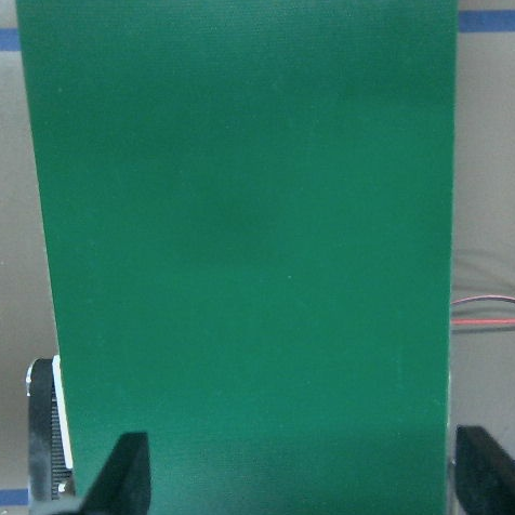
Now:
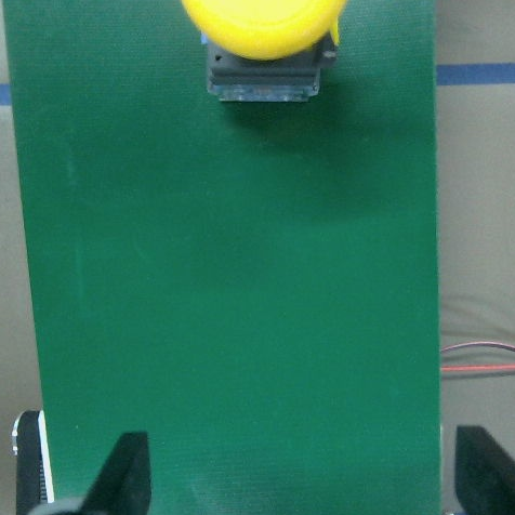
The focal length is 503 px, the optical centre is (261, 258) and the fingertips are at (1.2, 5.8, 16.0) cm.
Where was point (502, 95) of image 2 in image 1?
out of view
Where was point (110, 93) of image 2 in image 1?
[122, 37]
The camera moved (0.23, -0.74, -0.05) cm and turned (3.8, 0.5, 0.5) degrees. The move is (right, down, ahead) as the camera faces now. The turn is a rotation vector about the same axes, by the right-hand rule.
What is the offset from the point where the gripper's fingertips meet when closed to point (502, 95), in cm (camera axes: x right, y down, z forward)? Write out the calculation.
Match in image 1: out of view, so can't triangulate
Estimated depth ≈ 25.0 cm
Right of the camera = (x - centre x) * depth / focal length = (502 - 261) * 25.0 / 503 = 12.0 cm
Down from the camera = (y - centre y) * depth / focal length = (95 - 258) * 25.0 / 503 = -8.1 cm
Offset = (right, down, depth) - fingertips = (12.0, -8.1, 25.0) - (1.2, 5.8, 16.0) = (10.8, -13.9, 9.0) cm
Between the fingers? no
